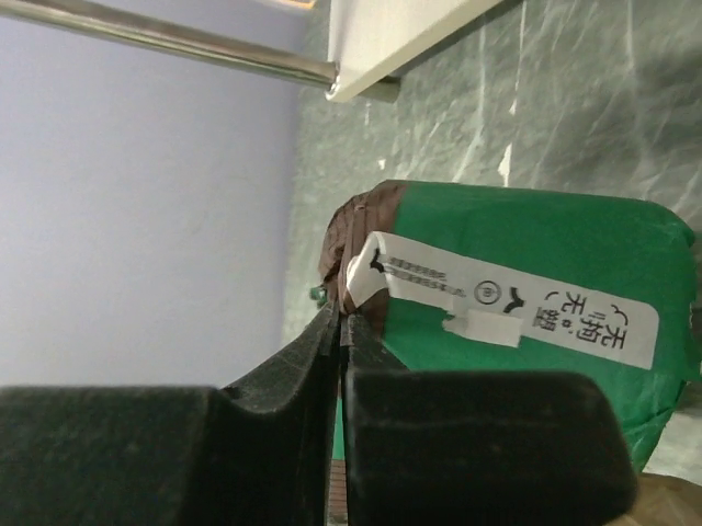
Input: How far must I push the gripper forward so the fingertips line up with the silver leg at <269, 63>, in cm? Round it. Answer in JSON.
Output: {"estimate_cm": 28}
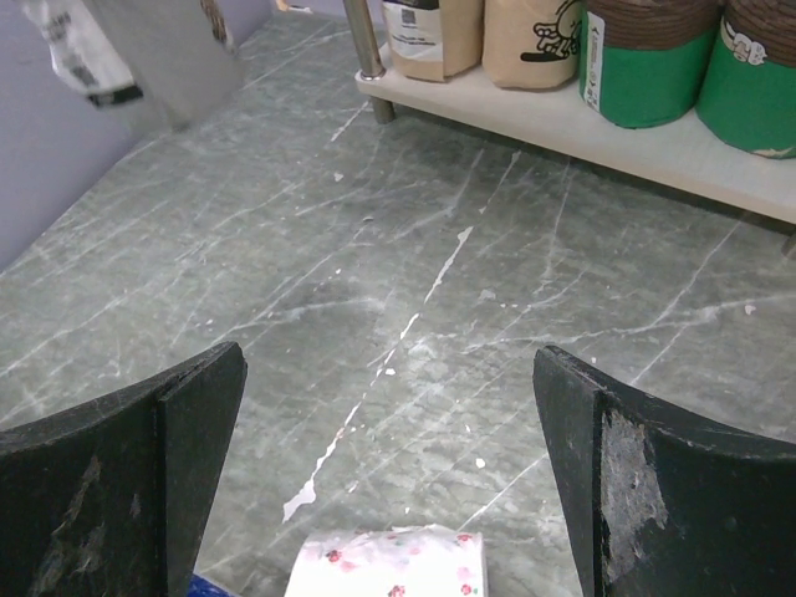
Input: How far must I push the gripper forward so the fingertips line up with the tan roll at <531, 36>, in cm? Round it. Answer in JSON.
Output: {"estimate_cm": 38}
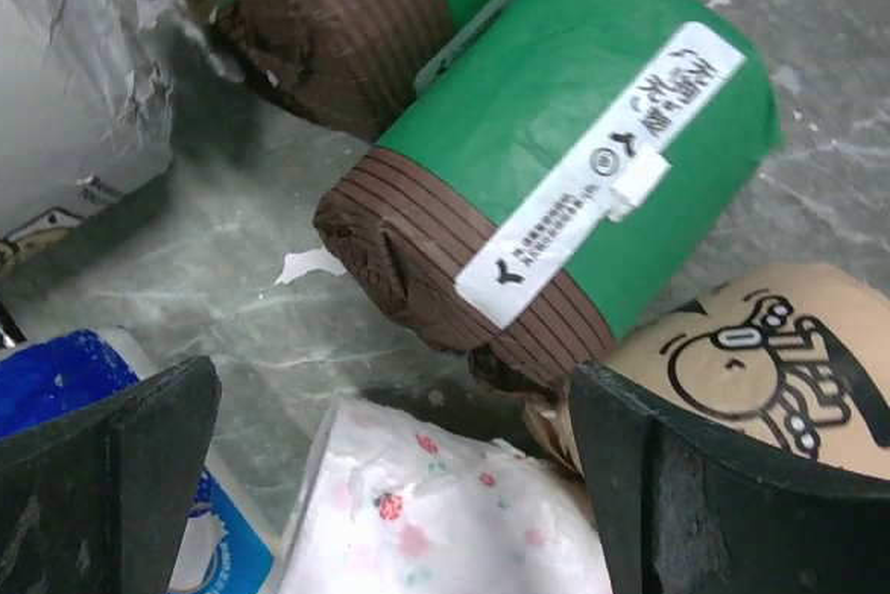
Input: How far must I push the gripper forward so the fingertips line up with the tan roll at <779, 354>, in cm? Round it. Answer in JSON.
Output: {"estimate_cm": 3}
